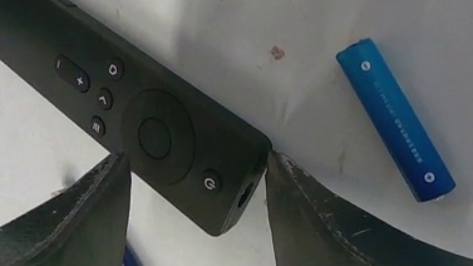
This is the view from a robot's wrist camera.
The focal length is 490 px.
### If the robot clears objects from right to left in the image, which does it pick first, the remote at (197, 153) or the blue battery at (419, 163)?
the blue battery

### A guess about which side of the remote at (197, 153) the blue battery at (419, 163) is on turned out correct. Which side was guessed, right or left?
right

